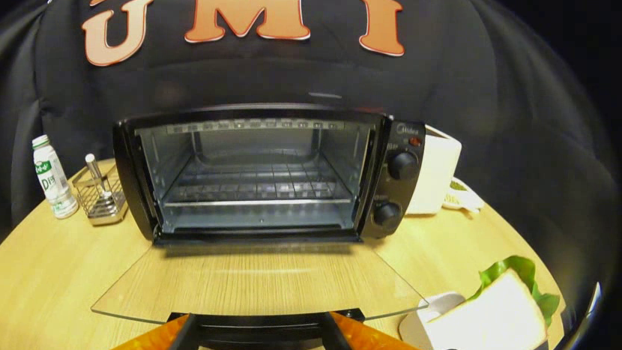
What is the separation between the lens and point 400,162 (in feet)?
0.837

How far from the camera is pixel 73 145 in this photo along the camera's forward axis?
0.592 meters

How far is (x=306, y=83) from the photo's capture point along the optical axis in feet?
2.142

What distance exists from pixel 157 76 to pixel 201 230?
0.601 metres

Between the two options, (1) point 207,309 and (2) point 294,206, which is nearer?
(1) point 207,309

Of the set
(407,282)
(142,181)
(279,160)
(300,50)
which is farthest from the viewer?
(300,50)

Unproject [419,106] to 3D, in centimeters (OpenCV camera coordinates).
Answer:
(36.5, -27.0, 73.2)

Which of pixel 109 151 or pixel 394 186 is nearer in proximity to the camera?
pixel 394 186

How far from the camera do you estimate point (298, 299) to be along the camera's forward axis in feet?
0.725

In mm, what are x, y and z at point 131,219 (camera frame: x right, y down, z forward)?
(-285, 72, 311)

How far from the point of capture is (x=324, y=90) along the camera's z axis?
0.669m

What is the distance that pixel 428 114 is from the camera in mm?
745

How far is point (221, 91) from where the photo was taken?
62.4cm

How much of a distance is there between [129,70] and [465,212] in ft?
3.151

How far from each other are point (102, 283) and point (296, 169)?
1.215 ft

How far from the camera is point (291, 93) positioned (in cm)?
65.9

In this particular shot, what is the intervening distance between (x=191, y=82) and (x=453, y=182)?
736 millimetres
